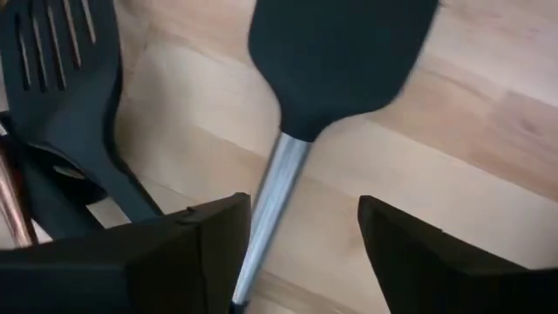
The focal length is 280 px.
Along the gripper's pointing direction, would the black spatula @ (336, 52) lie beyond a 6 centimetres advance? If something is missing from the image, reply 'None'. Nope
which way to nudge the arm for the slotted spatula @ (48, 65), left or right
Tell me briefly. If something is missing from the image, reply 'None'. Left for the slotted spatula @ (48, 65).
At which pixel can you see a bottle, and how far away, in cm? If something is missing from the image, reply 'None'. None
